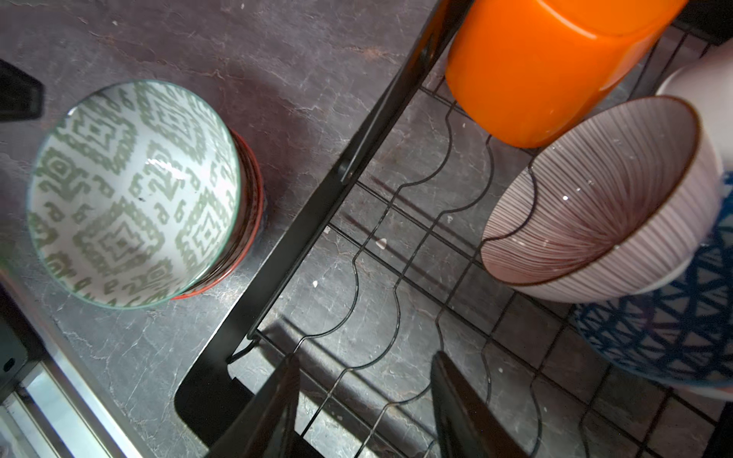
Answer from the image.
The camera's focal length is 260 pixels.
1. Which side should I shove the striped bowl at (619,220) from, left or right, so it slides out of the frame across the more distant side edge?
Right.
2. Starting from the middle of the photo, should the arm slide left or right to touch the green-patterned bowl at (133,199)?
Left.
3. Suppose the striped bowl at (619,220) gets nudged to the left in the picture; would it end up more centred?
Yes.
